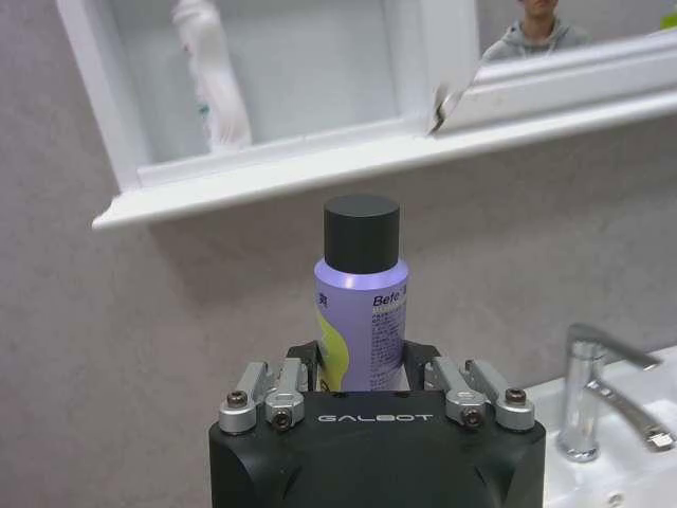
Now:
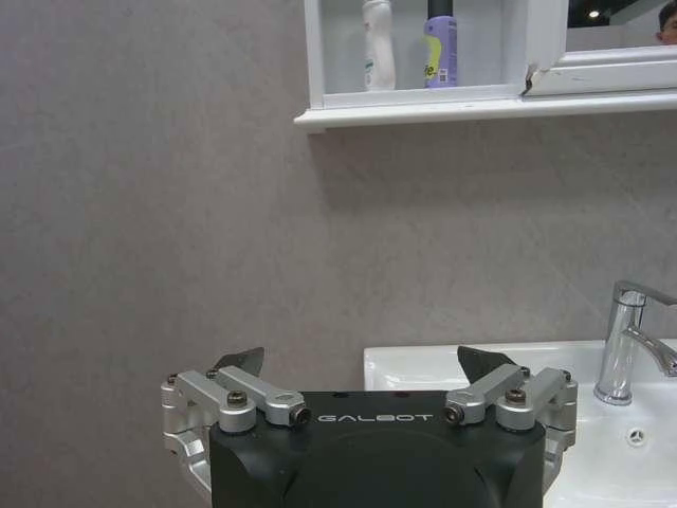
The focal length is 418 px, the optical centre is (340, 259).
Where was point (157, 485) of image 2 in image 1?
out of view
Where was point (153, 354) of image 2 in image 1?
out of view
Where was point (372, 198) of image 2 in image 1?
[254, 279]
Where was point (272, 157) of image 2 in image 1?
[93, 250]
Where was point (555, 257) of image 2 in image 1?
[492, 303]
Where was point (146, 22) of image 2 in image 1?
out of view
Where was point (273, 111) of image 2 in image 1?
[77, 185]
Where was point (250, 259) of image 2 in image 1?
[98, 393]
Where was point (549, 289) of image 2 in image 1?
[490, 339]
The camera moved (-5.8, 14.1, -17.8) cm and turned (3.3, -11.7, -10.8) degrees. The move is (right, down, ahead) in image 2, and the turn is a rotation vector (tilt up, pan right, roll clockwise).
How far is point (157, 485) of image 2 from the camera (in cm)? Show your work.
Match in image 1: out of view, so can't triangulate
Depth by eye ≈ 83.0 cm
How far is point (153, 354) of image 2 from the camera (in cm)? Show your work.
Match in image 1: out of view, so can't triangulate
Depth by eye ≈ 76.2 cm
